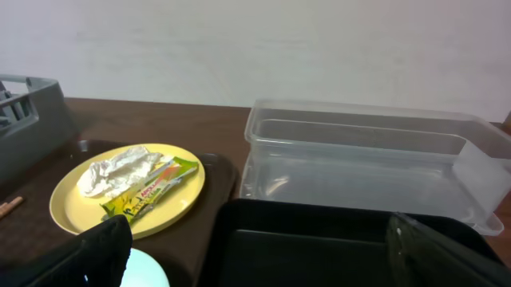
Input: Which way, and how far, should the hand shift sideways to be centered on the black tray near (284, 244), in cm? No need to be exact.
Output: 3 centimetres to the right
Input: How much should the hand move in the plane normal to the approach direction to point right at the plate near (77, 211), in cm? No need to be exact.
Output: 21 centimetres to the left and 13 centimetres down
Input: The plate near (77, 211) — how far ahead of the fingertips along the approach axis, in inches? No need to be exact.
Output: about 7 inches
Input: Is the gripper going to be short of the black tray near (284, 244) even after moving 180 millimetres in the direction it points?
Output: no
